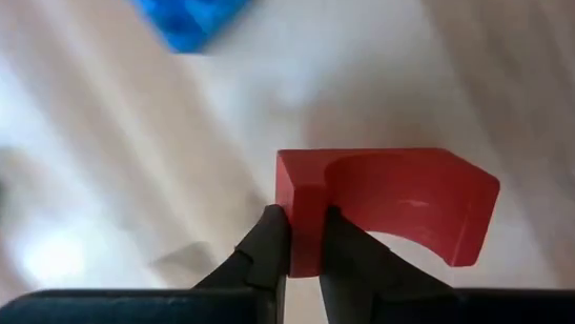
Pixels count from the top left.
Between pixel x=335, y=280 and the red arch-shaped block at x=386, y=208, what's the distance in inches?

1.6 inches

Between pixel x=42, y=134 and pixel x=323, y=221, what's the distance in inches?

6.5 inches

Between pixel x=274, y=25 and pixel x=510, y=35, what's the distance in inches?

3.2 inches

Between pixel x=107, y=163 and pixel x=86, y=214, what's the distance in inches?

1.5 inches

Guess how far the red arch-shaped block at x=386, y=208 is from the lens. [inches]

4.4 inches

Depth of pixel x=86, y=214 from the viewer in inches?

7.2 inches

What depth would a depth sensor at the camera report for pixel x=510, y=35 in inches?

4.6 inches

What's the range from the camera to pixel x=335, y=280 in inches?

3.1 inches

